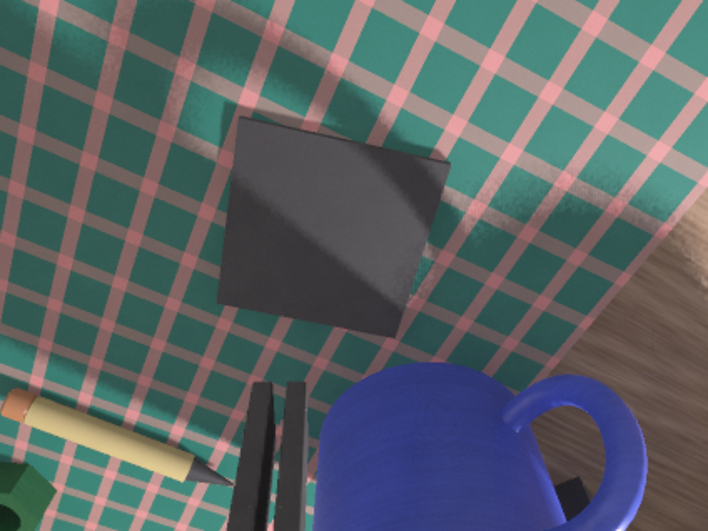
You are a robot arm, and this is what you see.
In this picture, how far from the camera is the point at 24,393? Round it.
The point at 24,393 sits about 22 cm away.
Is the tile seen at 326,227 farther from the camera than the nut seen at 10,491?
nope
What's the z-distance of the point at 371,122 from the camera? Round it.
Roughly 17 cm.
